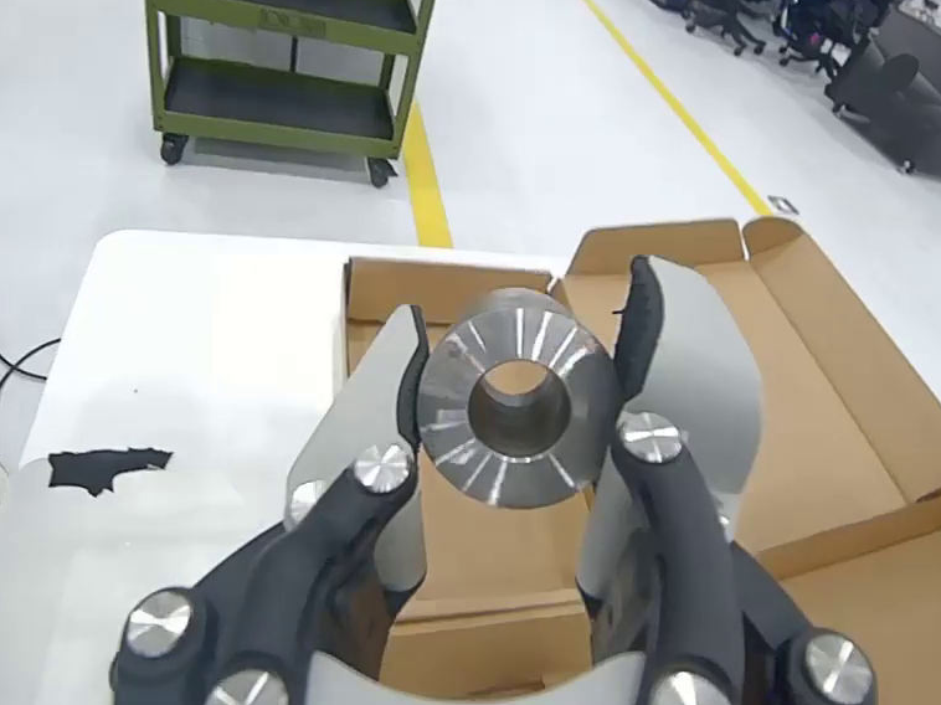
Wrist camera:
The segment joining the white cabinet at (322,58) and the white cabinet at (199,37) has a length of 0.34 metres.
